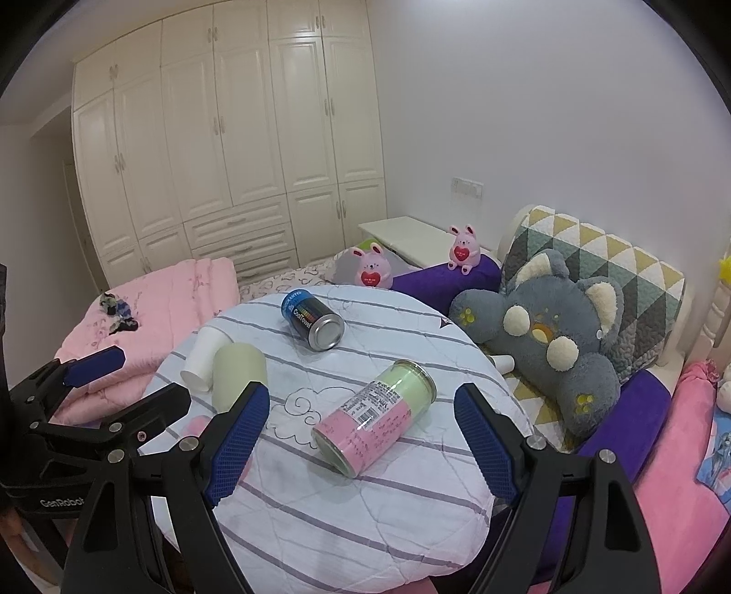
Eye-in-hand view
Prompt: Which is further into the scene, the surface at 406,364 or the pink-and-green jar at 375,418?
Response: the surface at 406,364

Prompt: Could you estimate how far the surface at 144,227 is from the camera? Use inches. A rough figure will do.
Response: Depth: 60 in.

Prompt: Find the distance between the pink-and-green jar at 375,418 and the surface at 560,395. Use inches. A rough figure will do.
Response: Close to 24 in.

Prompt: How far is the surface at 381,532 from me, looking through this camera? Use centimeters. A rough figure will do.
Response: The surface at 381,532 sits about 20 cm away.

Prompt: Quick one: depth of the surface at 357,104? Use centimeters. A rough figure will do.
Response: Around 170 cm.

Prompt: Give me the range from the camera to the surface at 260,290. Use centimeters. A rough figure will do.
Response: Looks like 157 cm.

